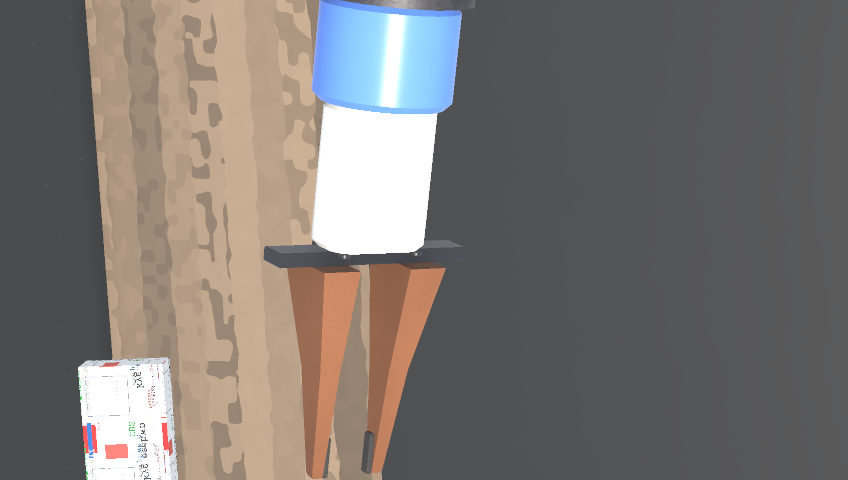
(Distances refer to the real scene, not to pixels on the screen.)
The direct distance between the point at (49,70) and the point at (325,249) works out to 3542 millimetres.
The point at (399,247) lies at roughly 893 millimetres from the camera.
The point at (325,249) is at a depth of 888 millimetres.
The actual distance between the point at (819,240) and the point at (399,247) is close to 179 millimetres.
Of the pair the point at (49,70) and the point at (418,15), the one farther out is the point at (49,70).
